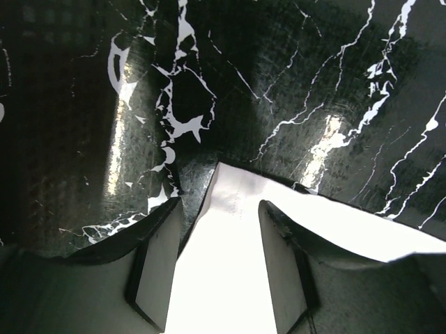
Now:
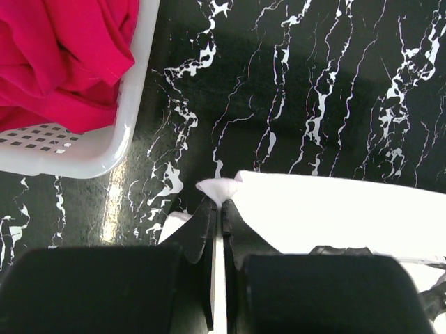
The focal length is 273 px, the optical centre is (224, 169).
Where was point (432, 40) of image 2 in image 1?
out of view
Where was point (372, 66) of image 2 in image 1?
out of view
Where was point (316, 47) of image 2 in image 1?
[372, 182]
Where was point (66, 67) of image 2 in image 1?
out of view
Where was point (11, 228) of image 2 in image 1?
out of view
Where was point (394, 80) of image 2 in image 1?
out of view
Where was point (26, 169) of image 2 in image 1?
out of view
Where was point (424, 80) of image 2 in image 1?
out of view
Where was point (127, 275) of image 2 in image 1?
on the gripper
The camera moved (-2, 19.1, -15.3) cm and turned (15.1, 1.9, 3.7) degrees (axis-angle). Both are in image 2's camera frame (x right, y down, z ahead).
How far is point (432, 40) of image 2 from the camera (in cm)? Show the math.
Same point in image 1: out of view, so can't triangulate
Depth by eye ≈ 34.0 cm
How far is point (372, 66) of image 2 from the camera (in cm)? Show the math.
Same point in image 1: out of view, so can't triangulate
Depth by eye ≈ 33.5 cm
